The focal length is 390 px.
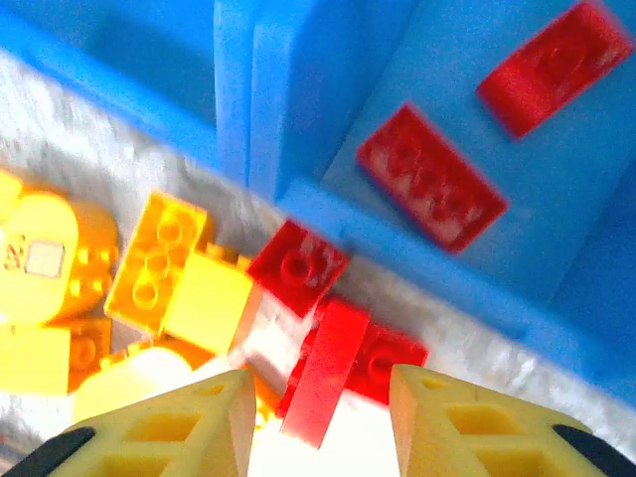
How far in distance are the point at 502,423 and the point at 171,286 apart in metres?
0.157

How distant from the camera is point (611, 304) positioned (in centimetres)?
14.5

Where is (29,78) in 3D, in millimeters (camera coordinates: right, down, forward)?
(-167, -93, 221)

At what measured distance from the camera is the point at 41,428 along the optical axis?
21.3cm

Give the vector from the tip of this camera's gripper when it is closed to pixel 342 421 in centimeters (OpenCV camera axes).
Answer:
(1.1, 5.8, 10.3)

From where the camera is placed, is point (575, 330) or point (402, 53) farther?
point (402, 53)

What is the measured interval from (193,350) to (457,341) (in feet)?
0.425

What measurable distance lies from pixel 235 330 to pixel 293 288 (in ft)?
0.114

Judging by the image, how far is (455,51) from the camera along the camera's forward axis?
192mm

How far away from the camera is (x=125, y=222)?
8.35 inches

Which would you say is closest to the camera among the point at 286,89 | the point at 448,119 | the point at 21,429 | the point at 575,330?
the point at 286,89

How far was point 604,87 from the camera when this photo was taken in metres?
0.184

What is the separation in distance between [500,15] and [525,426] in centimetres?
19.8

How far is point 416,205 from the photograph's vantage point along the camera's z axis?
17.4 centimetres

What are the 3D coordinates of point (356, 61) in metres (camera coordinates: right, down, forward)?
(0.014, -0.067, 0.145)

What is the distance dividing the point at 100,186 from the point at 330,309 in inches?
5.80

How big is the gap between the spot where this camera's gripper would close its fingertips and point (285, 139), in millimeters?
72

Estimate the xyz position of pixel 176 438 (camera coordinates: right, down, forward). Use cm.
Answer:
(-2.7, 3.8, 7.2)

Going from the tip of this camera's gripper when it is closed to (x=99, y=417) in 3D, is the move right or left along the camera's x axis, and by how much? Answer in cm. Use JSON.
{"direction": "left", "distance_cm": 4.0}

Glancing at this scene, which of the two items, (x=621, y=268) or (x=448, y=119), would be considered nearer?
(x=621, y=268)

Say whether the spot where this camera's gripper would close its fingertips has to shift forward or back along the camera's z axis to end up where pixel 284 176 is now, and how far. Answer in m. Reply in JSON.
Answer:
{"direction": "forward", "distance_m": 0.043}

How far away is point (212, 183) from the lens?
0.681 ft

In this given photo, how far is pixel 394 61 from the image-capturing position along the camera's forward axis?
0.196 meters

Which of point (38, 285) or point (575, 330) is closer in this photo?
point (575, 330)

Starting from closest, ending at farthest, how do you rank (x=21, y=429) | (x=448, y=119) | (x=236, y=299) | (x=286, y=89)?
(x=286, y=89) → (x=236, y=299) → (x=448, y=119) → (x=21, y=429)

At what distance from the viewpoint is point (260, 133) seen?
0.390 feet

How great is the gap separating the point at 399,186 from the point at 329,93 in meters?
0.059
